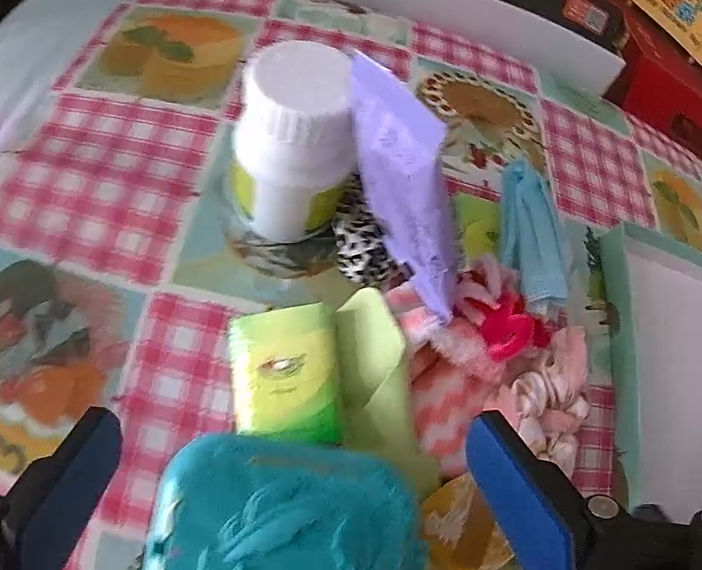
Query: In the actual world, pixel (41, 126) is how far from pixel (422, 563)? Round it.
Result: about 33 centimeters
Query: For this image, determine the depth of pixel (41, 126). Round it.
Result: about 24 centimeters
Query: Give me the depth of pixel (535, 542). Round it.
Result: about 8 centimeters
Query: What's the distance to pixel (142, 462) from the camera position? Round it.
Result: about 18 centimeters
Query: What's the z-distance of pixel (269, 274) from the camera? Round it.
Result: about 24 centimeters
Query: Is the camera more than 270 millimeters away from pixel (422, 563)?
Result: no
